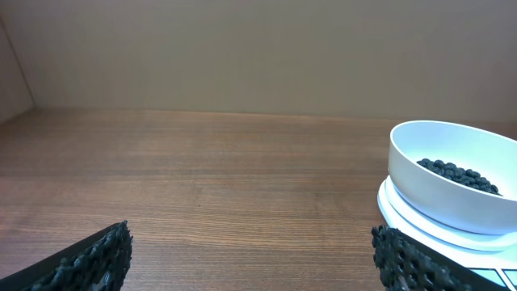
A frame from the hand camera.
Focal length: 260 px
[request] how far left or right do the fingers have to go to be in line with the bowl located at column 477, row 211
Answer in a sentence.
[reply] Laterally, the bowl lies away from the gripper tips by 20.1 centimeters right.
[request] how much to nudge the hand left or right for the scale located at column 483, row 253
Answer in a sentence.
[reply] Compared with the fingertips, the scale sits off to the side by 23.1 centimeters right.
[request] Tell me whether the jaws would still fall short of the bowl once pushed 7 centimeters along their axis.
[reply] Yes.
